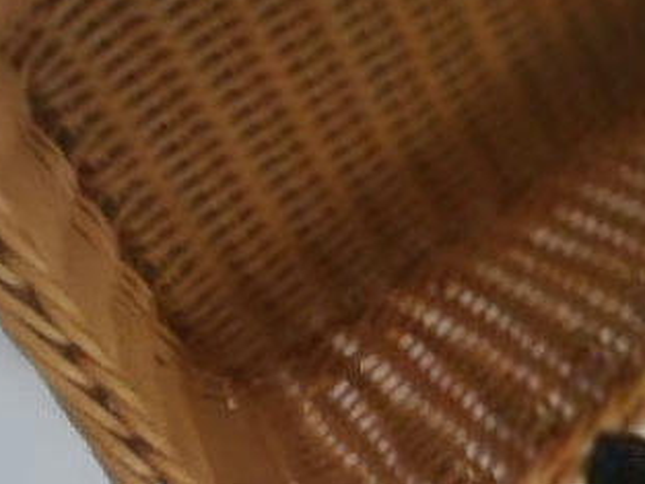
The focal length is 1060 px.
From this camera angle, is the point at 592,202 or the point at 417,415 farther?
the point at 592,202

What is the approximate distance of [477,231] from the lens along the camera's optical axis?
0.33 metres

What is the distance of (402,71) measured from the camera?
1.026ft

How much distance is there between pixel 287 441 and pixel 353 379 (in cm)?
2.8

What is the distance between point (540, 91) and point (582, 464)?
12.4cm

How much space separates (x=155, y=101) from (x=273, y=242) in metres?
0.05

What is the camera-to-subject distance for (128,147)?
28.2 cm

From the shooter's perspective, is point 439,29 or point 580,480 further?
point 439,29

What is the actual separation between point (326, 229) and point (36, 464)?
10.6cm

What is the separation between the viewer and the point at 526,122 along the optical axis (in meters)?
0.33

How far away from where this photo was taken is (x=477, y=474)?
10.21 inches

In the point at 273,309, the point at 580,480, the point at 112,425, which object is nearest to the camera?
the point at 112,425

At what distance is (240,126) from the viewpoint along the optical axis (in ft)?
0.96

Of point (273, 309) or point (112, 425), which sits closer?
point (112, 425)

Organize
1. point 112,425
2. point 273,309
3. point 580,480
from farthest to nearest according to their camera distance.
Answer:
point 273,309 → point 580,480 → point 112,425

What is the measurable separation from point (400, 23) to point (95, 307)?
0.13 metres

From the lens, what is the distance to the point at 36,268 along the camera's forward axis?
0.20 meters

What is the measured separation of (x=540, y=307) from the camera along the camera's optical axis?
11.86 inches

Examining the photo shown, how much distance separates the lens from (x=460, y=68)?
32.1 cm

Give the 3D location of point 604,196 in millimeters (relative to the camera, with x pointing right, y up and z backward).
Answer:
(85, 13, -330)

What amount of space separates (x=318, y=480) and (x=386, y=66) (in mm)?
119

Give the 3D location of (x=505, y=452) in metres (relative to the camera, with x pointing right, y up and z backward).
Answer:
(0.044, -0.051, -0.261)

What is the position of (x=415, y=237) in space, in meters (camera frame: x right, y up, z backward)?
(0.028, 0.001, -0.322)
